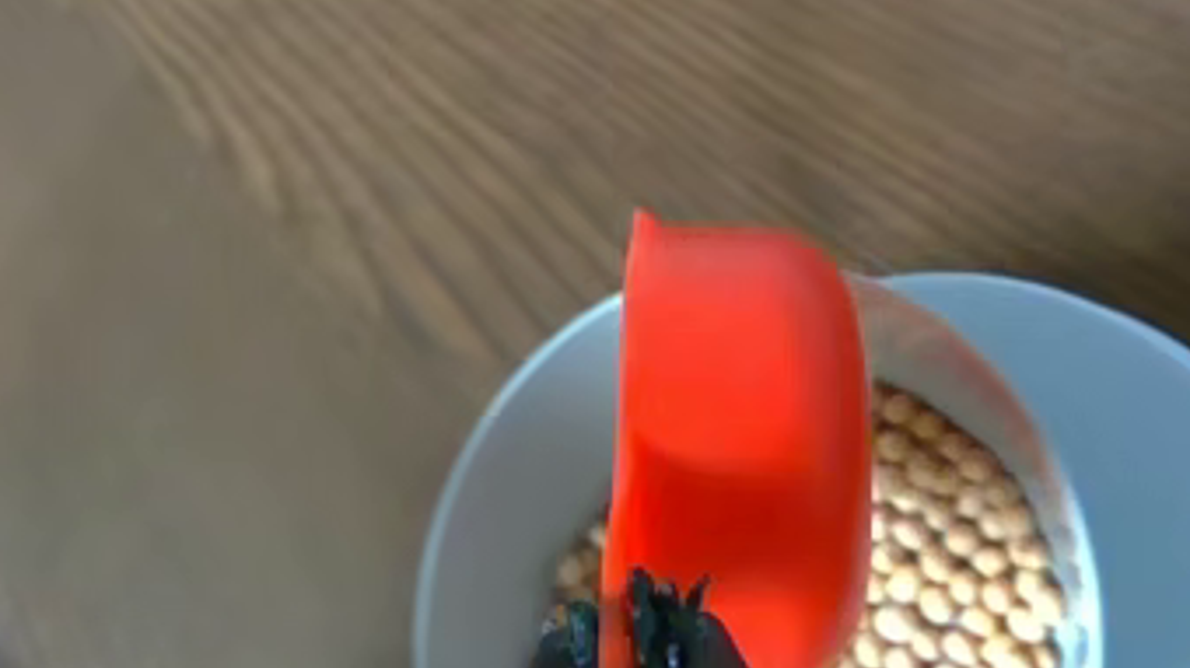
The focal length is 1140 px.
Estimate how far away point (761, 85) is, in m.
0.312
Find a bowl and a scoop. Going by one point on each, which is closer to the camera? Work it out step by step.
Bowl: at (530, 477), depth ≈ 22.0 cm
Scoop: at (740, 452), depth ≈ 11.8 cm
Compare the depths: 11.8 < 22.0
Closer to the camera: scoop
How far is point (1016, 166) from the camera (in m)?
0.267
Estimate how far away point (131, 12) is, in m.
0.509
